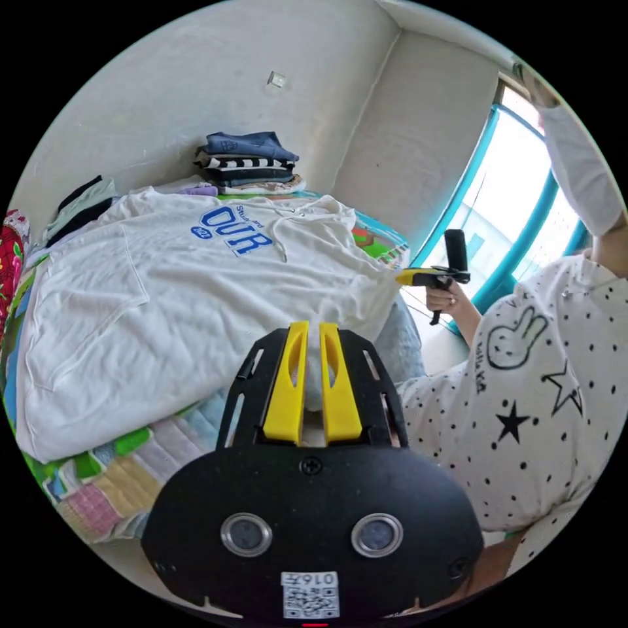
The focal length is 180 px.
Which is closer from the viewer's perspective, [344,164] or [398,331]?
[398,331]

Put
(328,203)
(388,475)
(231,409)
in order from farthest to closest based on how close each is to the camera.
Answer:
(328,203)
(231,409)
(388,475)

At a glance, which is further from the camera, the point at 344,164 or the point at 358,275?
the point at 344,164

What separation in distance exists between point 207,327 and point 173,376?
0.09 metres

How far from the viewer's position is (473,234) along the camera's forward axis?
1.52m

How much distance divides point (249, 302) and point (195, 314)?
88 millimetres

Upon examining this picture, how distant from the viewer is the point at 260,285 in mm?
318

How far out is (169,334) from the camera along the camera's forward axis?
20.8 centimetres

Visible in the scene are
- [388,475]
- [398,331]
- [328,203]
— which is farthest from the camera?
[328,203]

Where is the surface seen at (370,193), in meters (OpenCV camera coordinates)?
(0.589, -1.383, 1.693)

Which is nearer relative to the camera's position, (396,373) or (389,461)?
(389,461)

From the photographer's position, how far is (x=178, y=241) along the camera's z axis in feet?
1.11

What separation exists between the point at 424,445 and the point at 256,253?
505 millimetres

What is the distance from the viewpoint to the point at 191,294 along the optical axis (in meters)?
0.26

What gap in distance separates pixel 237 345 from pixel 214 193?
0.79 metres

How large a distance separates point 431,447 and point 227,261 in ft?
1.67

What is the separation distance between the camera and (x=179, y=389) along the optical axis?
18.0cm

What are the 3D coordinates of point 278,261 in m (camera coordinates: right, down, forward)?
(-0.082, -0.125, 0.374)

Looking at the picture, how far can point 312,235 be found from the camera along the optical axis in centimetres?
47.7

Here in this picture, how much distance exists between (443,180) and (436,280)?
6.168ft

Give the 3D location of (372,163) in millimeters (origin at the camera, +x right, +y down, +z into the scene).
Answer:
(599, -1680, 1503)

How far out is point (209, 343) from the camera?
228mm

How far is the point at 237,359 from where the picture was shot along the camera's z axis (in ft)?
0.76
